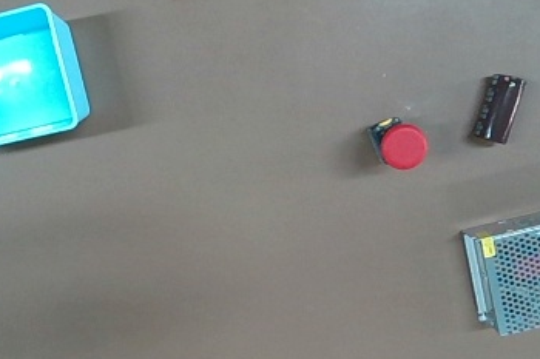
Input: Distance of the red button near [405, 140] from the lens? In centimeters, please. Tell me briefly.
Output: Along the camera's viewing axis, the red button near [405, 140] is 50.1cm out.
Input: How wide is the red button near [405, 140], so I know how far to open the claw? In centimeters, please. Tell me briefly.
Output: Width-wise, the red button near [405, 140] comes in at 3.8cm.
